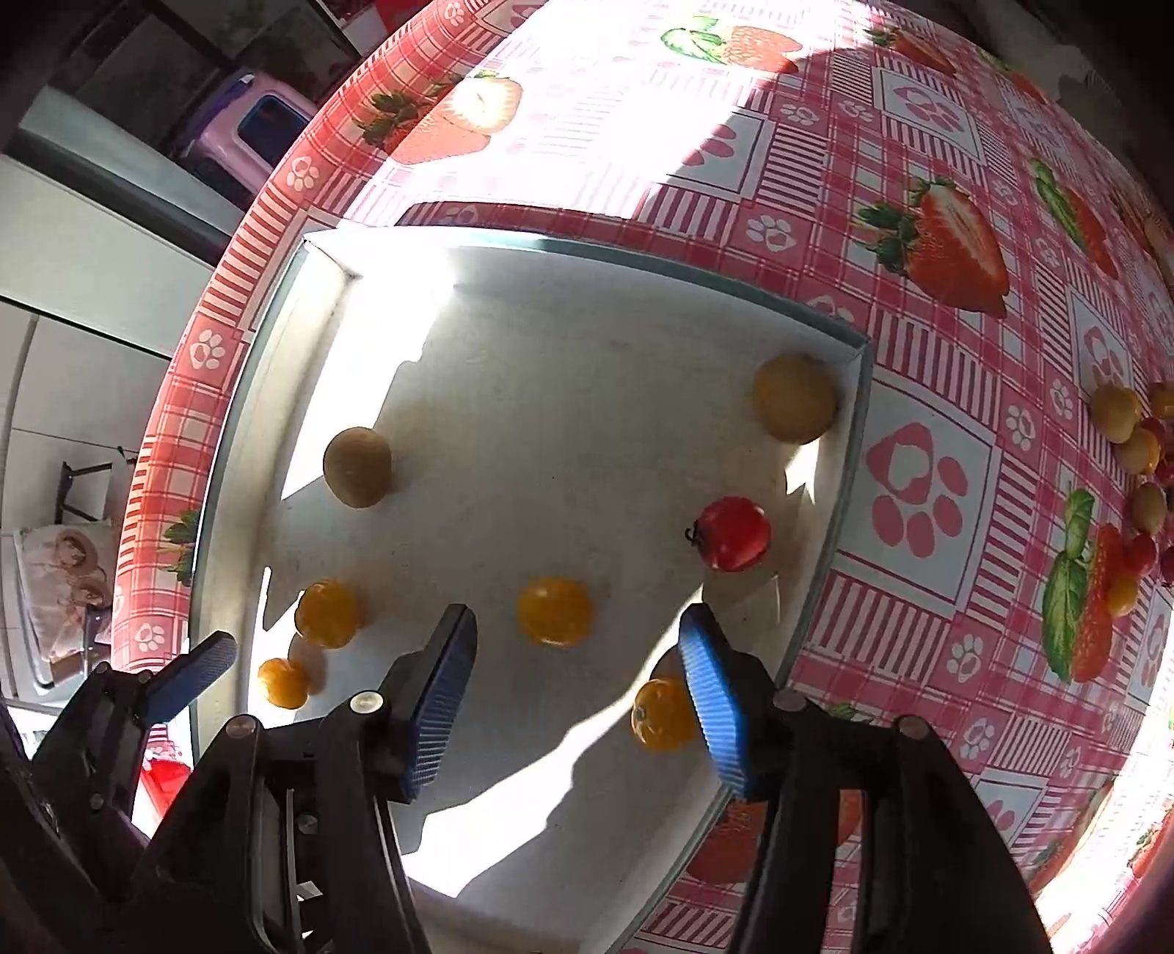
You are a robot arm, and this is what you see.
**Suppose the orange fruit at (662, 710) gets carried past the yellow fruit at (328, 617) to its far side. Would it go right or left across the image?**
left

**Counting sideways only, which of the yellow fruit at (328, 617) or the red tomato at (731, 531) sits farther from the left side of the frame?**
the red tomato

